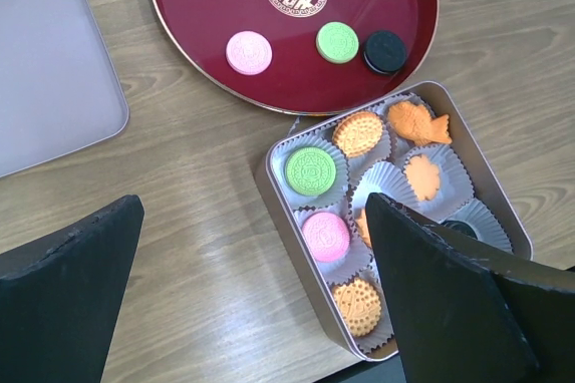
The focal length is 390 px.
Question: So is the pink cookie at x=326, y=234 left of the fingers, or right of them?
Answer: Right

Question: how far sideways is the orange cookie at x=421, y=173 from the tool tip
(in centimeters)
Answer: 15.8 cm right

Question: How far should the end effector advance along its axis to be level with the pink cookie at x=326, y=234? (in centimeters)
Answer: About 8.6 cm

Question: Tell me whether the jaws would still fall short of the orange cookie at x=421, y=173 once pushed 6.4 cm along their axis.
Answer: Yes

